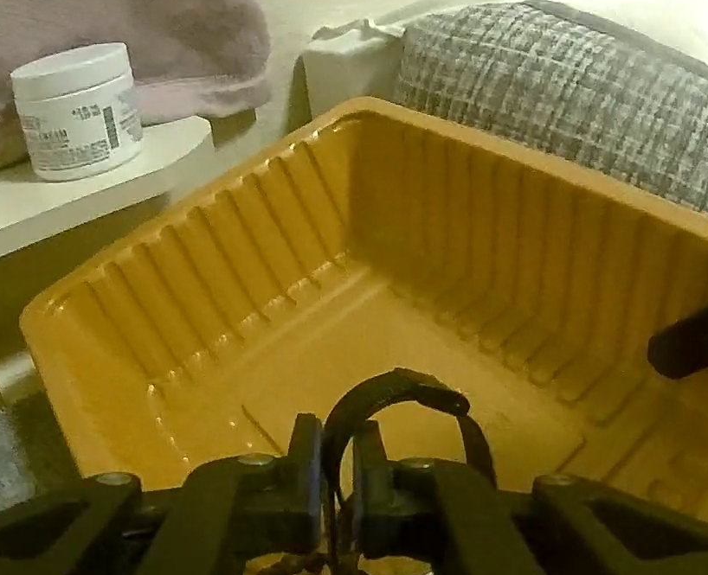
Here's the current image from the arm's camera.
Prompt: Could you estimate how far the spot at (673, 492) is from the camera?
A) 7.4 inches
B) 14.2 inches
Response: A

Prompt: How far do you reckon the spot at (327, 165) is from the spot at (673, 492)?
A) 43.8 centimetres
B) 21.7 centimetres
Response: B

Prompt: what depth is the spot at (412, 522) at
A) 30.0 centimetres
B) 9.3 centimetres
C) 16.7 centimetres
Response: B

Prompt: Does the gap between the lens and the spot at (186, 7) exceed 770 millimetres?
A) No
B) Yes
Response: A

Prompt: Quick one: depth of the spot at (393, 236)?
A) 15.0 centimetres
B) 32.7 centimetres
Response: B

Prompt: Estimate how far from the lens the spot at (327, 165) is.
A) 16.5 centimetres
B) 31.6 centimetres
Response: B

